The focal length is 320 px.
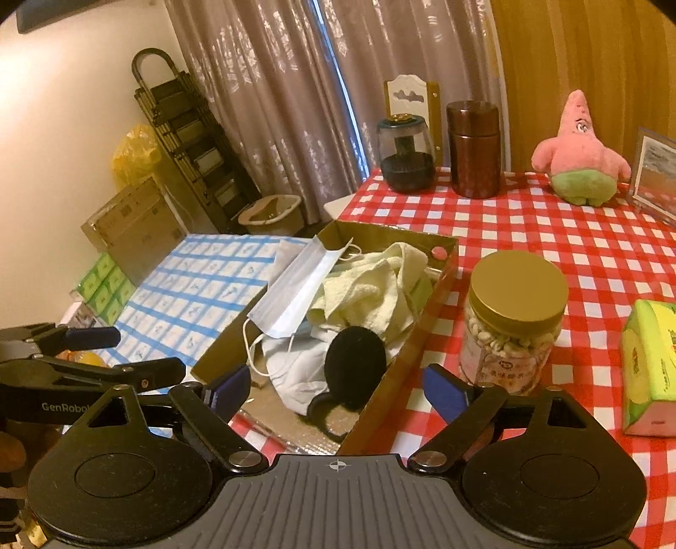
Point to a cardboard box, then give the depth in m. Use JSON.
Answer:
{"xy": [406, 351], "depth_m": 0.316}

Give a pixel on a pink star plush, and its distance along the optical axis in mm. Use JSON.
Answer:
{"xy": [581, 156], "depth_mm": 420}

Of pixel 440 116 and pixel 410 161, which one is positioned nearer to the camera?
pixel 410 161

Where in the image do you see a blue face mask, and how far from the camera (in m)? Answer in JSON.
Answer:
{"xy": [296, 292], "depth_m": 0.413}

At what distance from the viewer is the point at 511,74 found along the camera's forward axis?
48.4 centimetres

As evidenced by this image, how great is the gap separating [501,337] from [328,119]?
1.69 meters

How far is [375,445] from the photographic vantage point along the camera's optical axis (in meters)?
0.30

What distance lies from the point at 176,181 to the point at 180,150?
0.718 ft

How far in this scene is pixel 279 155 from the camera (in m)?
1.92

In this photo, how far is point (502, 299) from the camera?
0.758ft

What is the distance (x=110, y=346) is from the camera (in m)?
0.22

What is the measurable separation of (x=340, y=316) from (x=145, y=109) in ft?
6.71

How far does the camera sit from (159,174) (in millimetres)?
1622

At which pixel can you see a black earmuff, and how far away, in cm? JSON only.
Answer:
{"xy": [355, 351], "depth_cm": 33.4}

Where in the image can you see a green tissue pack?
[651,368]

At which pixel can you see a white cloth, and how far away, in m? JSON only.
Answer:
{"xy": [292, 368], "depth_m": 0.342}

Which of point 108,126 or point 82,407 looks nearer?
point 82,407

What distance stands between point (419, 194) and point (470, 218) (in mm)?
148

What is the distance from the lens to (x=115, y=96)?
1.31 meters

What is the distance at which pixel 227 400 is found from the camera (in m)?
0.11

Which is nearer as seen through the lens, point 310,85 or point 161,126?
point 310,85

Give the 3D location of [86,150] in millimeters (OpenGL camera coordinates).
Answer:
(-1438, 805, -1250)

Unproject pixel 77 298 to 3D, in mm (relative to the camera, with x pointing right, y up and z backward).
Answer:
(-1126, -35, -1031)
